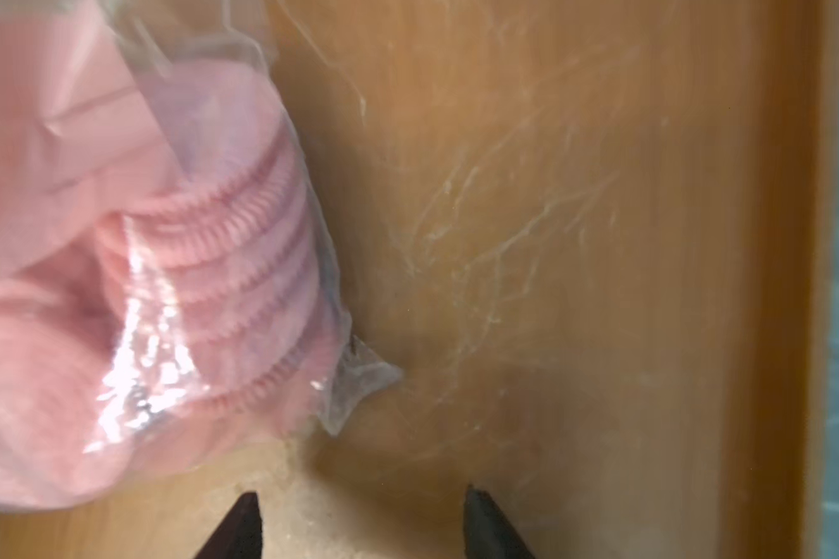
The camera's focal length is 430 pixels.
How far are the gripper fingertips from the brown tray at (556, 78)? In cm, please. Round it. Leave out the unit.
10
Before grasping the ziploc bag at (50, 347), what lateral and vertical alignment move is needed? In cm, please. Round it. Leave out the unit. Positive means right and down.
(-6, -4)
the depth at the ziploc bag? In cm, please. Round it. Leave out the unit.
8
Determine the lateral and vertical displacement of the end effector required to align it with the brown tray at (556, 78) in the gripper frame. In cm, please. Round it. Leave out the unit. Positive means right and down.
(4, -8)
